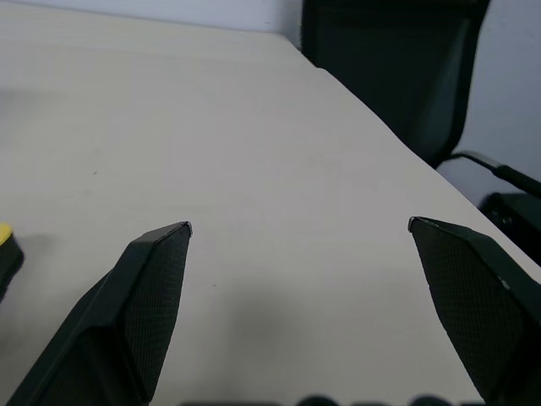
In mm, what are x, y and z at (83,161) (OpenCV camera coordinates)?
(-125, -28, 226)

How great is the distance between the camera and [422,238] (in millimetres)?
96

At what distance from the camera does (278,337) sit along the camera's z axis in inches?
5.30

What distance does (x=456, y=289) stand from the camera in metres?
0.079

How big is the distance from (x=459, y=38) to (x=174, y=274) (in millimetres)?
918

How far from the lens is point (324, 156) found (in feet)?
0.932

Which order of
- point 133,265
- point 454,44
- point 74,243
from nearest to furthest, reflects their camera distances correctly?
1. point 133,265
2. point 74,243
3. point 454,44

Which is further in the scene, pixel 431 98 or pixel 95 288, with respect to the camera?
pixel 431 98

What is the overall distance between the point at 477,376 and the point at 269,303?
87mm

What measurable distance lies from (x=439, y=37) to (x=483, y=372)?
0.868 meters

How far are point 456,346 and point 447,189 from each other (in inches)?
8.73

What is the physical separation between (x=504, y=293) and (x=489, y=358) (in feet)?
0.050

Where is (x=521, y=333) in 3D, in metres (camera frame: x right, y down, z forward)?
(0.047, 0.024, 0.061)

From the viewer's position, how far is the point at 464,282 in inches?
3.00

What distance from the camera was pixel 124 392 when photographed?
6.5cm

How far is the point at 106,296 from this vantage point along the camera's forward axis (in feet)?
0.206

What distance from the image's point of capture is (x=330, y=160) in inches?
11.04

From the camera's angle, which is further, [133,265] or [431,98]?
[431,98]

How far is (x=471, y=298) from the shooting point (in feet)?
0.241

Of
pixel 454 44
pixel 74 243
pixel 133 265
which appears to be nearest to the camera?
pixel 133 265

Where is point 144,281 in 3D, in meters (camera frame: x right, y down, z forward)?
(-0.025, 0.016, 0.068)

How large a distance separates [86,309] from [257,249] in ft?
0.390
